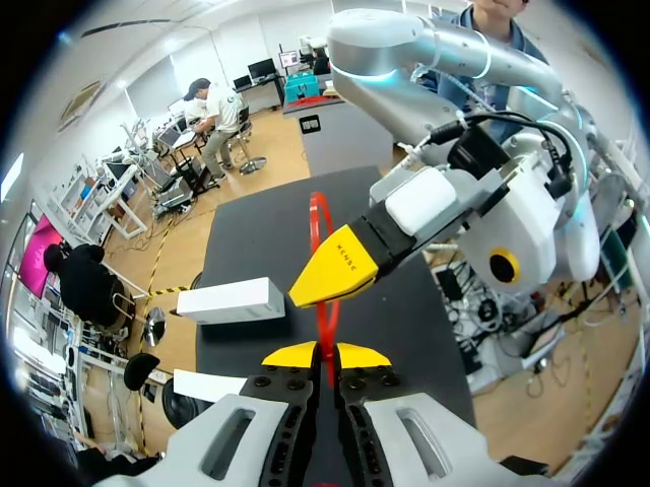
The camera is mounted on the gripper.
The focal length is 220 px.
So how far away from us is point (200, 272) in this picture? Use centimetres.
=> Relative to the camera, point (200, 272) sits at a depth of 165.1cm.
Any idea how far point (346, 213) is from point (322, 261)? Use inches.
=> The estimated distance from point (322, 261) to point (346, 213) is 23.5in.
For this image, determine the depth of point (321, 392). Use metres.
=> The range from the camera to point (321, 392) is 0.406m.
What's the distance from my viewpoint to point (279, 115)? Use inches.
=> Measured from the camera, point (279, 115) is 139.2in away.
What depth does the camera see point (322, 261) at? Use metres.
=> Point (322, 261) has a depth from the camera of 0.105m.
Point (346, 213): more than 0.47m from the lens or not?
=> Yes
